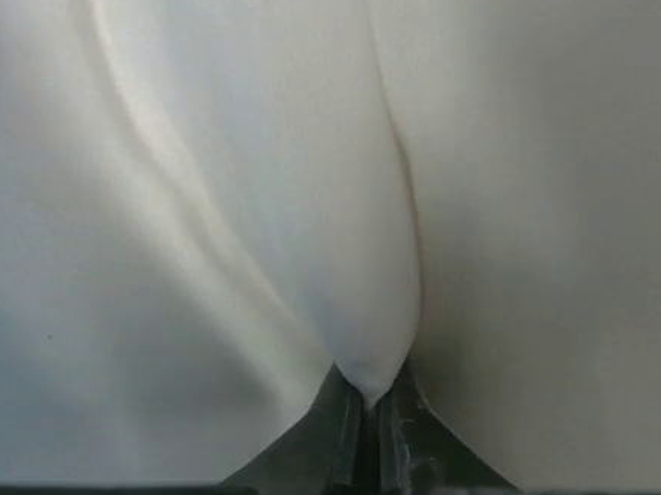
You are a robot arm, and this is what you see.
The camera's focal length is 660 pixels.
Question: The spot at (303, 459): less than 4.3 centimeters from camera? (Y/N)
Answer: N

Question: Which one is more distant from the lens: the spot at (195, 154) or the spot at (456, 17)? Reply in plain English.
Answer: Farther: the spot at (195, 154)

Question: Which has the larger depth value, the spot at (199, 20) or the spot at (655, 47)? Reply in plain English.
Answer: The more distant is the spot at (199, 20).

Question: Along the viewing direction, how far away is the spot at (246, 85)? Reply in plain English.
Answer: The spot at (246, 85) sits about 14.1 centimeters away.

